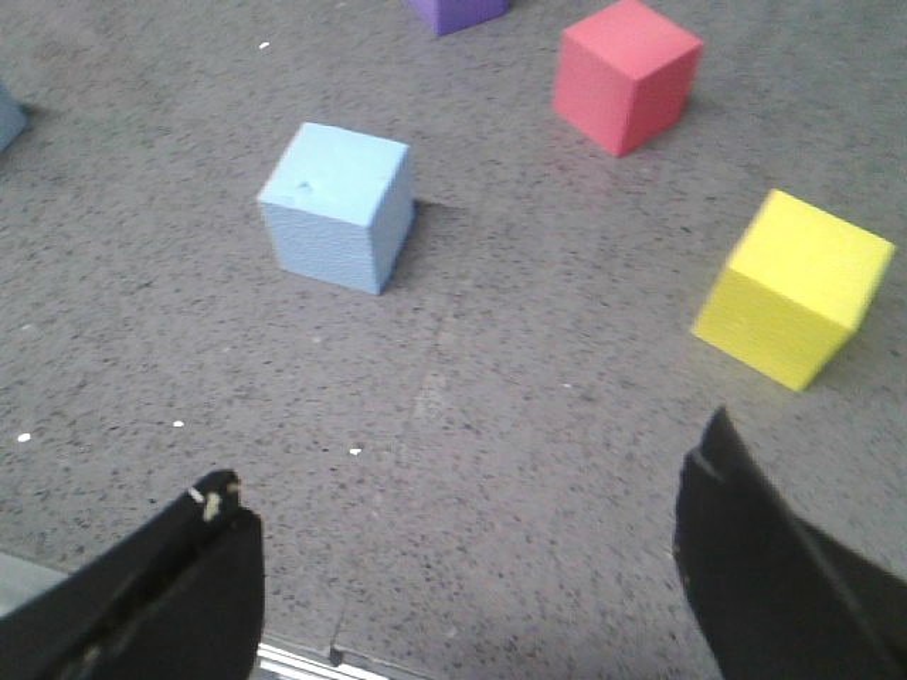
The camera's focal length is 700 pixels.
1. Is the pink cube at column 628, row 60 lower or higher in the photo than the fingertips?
In the photo, the pink cube at column 628, row 60 appears higher than the fingertips.
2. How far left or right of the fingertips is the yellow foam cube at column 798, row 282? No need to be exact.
About 16 cm to the right.
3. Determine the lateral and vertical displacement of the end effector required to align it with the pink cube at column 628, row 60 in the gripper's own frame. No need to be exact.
Adjust 10 cm to the right and 7 cm up.
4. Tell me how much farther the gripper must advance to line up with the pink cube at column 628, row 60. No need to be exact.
Approx. 34 cm.
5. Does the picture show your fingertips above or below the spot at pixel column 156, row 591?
In the picture, the fingertips are above the spot at pixel column 156, row 591.
